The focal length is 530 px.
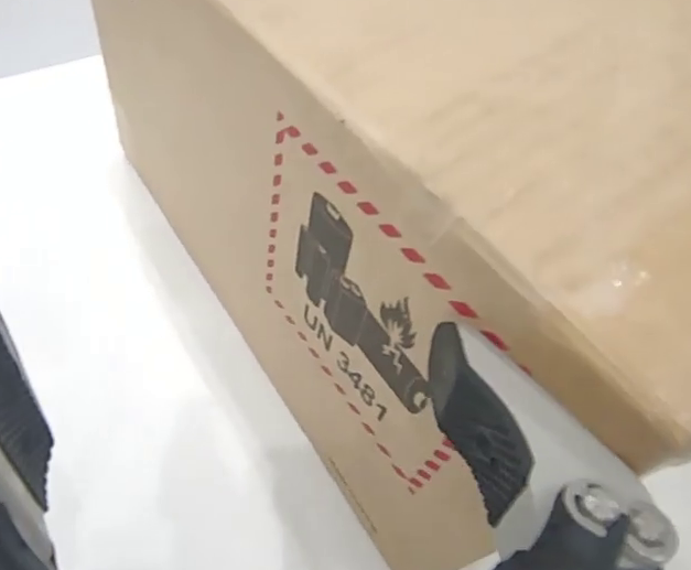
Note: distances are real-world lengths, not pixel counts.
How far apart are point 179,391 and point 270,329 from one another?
0.203 ft

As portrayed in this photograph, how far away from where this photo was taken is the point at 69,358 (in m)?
0.25

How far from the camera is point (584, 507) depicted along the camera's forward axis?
0.08 metres

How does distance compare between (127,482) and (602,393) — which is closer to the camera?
(602,393)

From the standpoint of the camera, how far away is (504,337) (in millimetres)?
111

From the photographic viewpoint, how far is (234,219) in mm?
208

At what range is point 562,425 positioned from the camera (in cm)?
9.6

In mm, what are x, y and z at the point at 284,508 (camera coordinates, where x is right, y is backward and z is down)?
(-25, -225, 96)

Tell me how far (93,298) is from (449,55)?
222 millimetres

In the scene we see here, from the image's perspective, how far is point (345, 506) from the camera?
232mm

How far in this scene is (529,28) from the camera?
0.441ft

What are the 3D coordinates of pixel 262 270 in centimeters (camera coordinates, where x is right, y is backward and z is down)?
(-3.2, -20.7, -0.6)

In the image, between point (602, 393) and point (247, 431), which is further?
point (247, 431)

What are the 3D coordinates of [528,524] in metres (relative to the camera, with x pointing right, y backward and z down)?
(0.027, -0.083, 0.036)

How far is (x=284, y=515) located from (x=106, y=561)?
76mm

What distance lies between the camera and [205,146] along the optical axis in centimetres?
20.0

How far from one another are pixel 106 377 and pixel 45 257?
0.09m

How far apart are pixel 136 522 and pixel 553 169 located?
20.3 centimetres

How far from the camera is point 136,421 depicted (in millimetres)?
236
